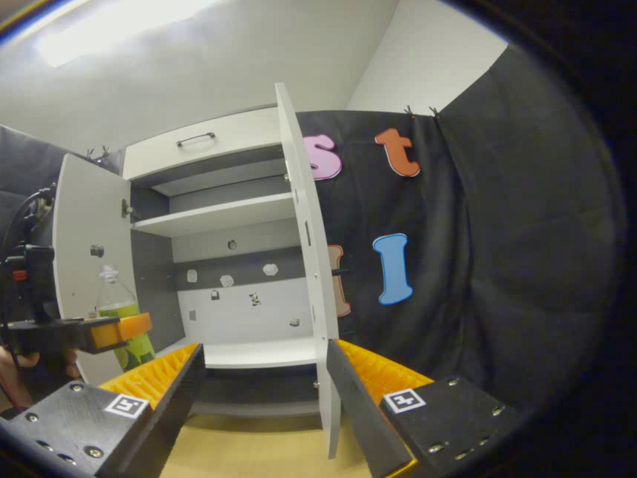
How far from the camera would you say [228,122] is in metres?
0.553

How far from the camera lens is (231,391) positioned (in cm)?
65.4

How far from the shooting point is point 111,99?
3.472 ft

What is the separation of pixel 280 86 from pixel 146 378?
17.83 inches

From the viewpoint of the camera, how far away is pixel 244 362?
512 millimetres

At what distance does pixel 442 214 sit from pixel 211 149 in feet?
3.102

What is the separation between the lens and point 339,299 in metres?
0.893

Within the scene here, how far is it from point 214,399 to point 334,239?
0.804m

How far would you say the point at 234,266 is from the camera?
2.522ft

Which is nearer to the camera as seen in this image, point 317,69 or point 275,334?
point 275,334

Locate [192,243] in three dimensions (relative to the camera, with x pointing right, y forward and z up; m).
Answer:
(-0.447, 0.759, -0.018)

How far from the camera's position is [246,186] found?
2.626 feet

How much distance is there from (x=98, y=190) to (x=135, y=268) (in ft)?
0.892

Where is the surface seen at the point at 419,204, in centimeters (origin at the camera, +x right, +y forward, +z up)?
(44.8, 96.0, 16.7)

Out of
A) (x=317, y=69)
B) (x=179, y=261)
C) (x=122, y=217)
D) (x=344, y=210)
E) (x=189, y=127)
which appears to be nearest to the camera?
(x=122, y=217)

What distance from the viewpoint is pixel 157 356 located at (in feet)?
1.598

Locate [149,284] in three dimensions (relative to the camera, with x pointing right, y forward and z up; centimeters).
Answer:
(-49.5, 56.1, -15.6)

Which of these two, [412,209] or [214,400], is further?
[412,209]

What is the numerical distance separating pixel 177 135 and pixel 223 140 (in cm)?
15.5

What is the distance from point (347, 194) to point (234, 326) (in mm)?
712

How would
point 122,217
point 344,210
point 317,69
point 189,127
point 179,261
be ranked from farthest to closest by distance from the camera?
point 317,69
point 344,210
point 179,261
point 189,127
point 122,217

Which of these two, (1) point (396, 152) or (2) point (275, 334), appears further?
(1) point (396, 152)

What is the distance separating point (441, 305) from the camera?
0.934 metres
